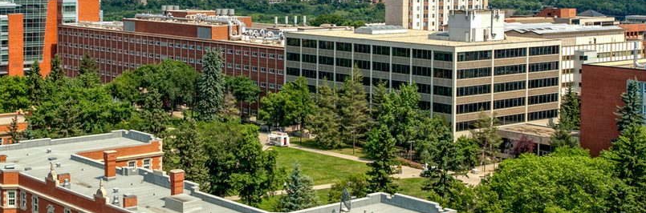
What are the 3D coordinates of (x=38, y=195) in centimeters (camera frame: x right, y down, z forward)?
(-1465, 461, 6214)

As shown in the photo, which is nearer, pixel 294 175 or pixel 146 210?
pixel 146 210

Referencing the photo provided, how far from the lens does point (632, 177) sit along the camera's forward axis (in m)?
70.8

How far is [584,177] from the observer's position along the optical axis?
68.0m

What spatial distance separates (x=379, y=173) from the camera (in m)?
76.0

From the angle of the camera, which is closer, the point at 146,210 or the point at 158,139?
the point at 146,210

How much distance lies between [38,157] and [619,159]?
34432 mm

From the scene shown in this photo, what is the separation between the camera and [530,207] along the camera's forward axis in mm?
65544

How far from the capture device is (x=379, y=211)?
5819cm

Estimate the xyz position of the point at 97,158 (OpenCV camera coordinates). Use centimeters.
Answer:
(-1349, 315, 7245)

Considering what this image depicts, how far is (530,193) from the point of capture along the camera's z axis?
216 feet

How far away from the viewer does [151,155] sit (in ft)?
243

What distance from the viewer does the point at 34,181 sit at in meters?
62.5

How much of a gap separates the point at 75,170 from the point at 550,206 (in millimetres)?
25361

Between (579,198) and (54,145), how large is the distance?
32.0 meters

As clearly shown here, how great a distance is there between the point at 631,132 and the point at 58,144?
118 ft

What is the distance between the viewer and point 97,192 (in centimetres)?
5795

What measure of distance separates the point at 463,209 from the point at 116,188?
62.9 feet

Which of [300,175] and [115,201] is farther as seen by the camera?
[300,175]

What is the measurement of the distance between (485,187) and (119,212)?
22416 mm

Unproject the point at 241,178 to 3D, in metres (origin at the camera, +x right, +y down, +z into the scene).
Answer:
(-5.31, 4.76, 79.78)
